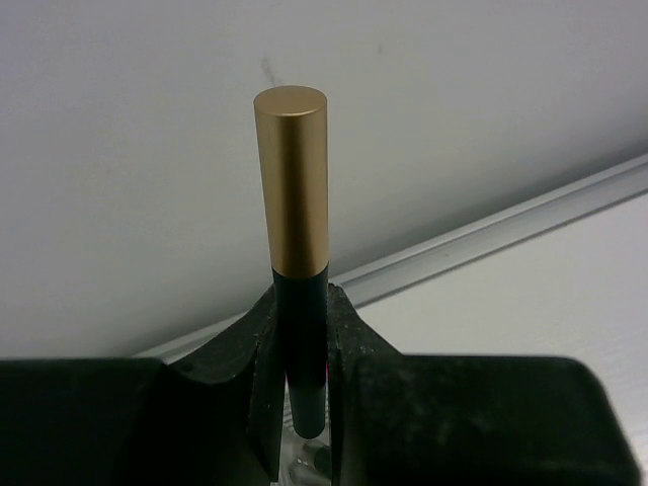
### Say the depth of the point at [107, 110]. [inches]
9.9 inches.

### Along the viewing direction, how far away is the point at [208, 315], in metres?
0.424 metres.

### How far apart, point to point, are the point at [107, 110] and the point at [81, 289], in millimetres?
180 millimetres.

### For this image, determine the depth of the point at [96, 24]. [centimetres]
21.7 centimetres.

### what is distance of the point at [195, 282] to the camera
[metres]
0.389 metres.

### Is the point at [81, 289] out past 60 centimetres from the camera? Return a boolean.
False

